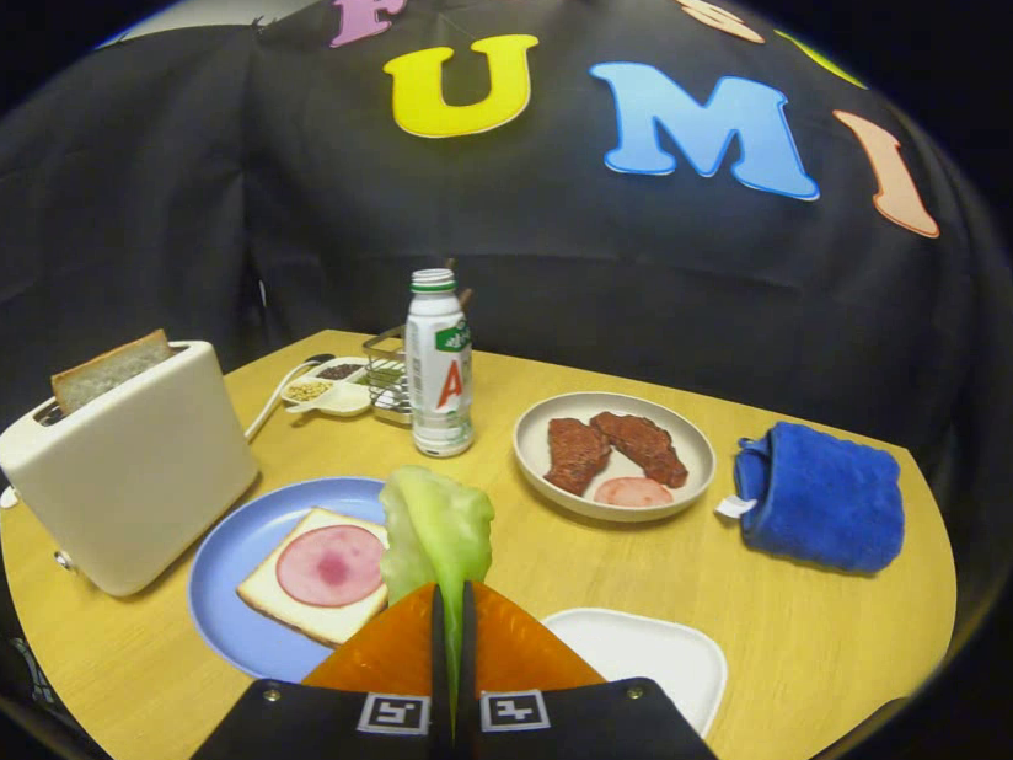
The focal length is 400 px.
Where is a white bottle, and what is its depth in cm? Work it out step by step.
Position in the image: (439, 365)
Edges: (406, 365), (470, 360)
Apparent span = sqrt((470 - 406)^2 + (365 - 360)^2) = 64 px
Real span: about 5.9 cm
Depth = focal length * real span / apparent span = 400 * 5.9 / 64 = 36.9 cm
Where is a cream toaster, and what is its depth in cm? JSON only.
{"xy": [132, 475], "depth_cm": 21.5}
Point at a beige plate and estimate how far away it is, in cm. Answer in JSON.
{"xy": [614, 454], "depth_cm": 38.1}
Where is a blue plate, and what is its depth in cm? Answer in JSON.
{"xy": [230, 562], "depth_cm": 25.6}
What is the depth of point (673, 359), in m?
0.589
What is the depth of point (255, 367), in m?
0.668
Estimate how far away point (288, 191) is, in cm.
71.1
